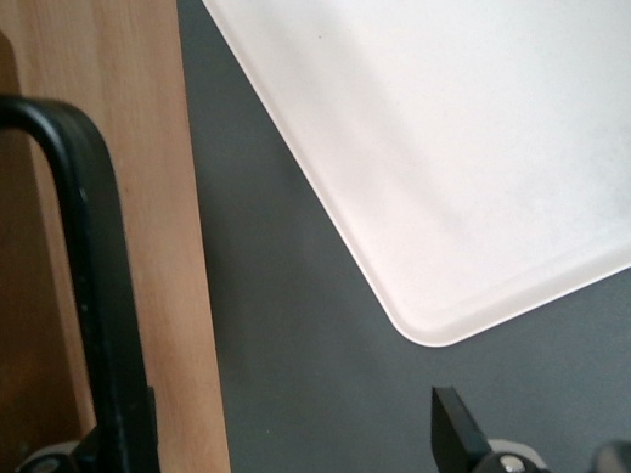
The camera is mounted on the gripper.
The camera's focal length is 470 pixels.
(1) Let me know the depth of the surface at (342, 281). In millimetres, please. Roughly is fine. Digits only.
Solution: 378
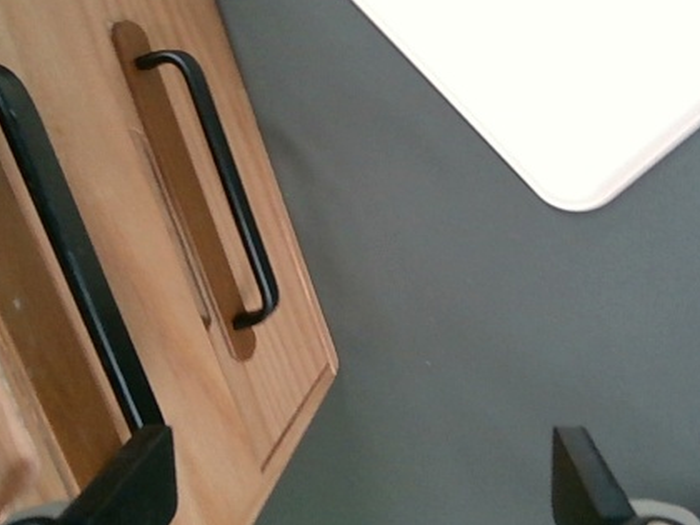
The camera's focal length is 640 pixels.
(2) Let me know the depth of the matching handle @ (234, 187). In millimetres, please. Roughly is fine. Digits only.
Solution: 371
